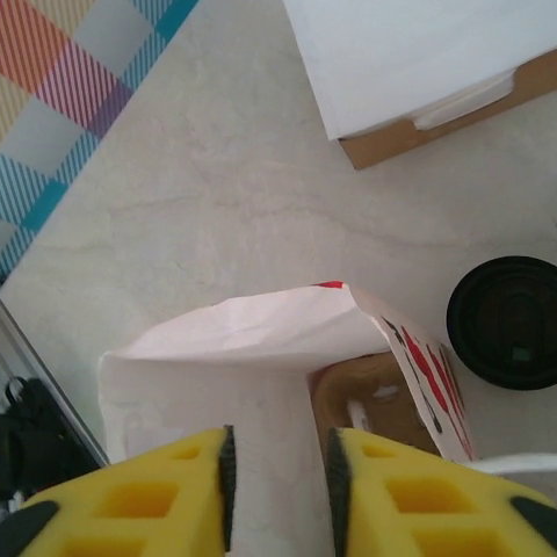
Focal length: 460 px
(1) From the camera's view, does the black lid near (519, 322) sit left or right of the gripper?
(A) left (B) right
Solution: B
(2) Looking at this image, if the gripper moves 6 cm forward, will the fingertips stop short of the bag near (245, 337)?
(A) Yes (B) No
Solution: A
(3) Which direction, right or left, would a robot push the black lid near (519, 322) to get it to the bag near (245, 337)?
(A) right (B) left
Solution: B
